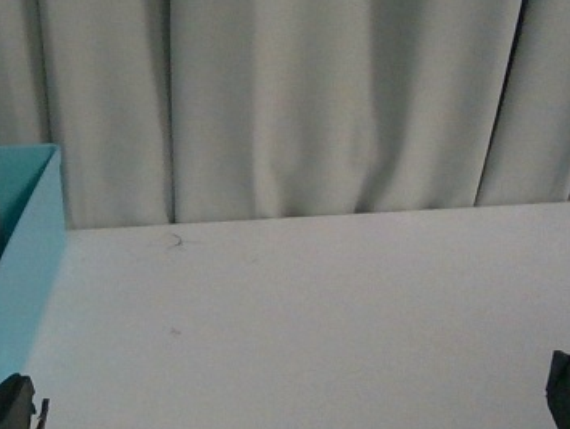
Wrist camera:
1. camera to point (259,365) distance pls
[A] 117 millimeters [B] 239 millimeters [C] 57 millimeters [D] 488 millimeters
[D]
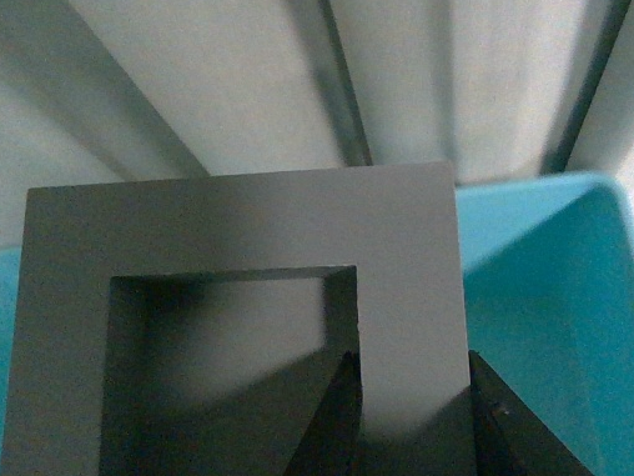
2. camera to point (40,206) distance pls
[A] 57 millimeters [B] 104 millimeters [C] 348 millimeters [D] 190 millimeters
[B]
